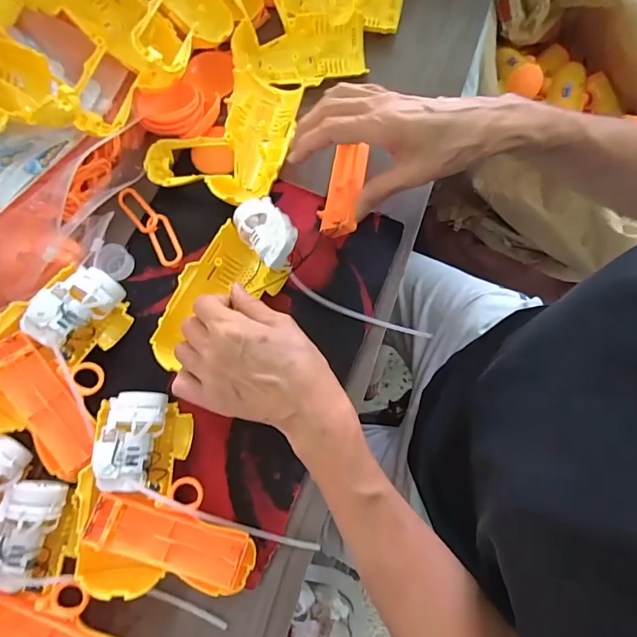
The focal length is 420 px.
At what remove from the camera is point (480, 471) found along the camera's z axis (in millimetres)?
270

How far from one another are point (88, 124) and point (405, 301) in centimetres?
40.3

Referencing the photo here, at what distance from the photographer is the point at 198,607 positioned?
0.318 meters

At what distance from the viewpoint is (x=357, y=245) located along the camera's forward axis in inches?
15.54

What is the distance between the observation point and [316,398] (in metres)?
0.282

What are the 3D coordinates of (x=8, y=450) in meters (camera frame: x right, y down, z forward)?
(-0.226, 0.097, 0.315)

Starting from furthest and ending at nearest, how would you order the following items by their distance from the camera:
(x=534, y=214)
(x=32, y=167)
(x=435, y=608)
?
(x=534, y=214) → (x=32, y=167) → (x=435, y=608)

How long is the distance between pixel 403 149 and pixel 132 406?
0.271 m

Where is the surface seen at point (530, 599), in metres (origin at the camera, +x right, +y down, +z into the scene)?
(0.108, 0.143, 0.214)

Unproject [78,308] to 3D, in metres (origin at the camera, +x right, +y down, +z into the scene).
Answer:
(-0.188, -0.008, 0.337)

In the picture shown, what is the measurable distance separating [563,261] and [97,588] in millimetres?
668

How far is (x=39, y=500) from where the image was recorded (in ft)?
0.998

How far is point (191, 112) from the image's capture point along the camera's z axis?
396mm

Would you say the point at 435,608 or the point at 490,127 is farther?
the point at 490,127

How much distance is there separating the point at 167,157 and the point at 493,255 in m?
0.553

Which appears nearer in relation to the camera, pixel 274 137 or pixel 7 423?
pixel 7 423

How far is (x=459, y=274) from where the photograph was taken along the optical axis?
0.580 meters

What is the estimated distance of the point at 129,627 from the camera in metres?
0.317

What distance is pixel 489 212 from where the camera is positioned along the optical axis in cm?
66.4

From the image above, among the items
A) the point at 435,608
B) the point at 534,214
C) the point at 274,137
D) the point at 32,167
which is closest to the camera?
the point at 435,608

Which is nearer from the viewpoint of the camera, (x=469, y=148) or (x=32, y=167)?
(x=469, y=148)

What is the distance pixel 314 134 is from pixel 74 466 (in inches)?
12.13

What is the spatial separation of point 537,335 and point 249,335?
0.627 feet
